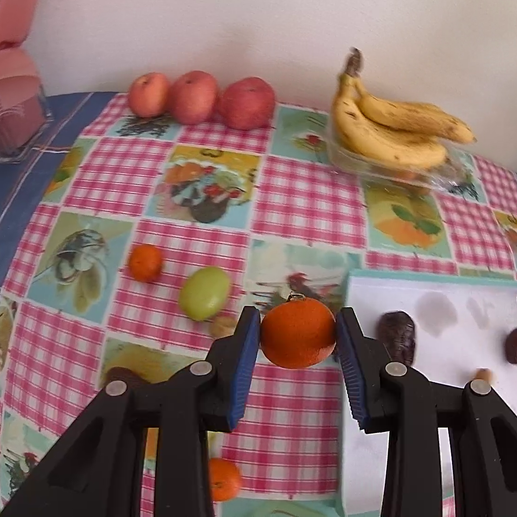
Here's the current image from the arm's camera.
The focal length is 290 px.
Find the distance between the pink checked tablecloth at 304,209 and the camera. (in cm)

About 31.4 centimeters

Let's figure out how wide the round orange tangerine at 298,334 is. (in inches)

About 1.3 inches

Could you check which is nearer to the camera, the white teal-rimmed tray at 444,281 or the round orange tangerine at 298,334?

The round orange tangerine

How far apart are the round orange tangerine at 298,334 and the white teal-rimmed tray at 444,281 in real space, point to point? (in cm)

About 23.1 centimeters

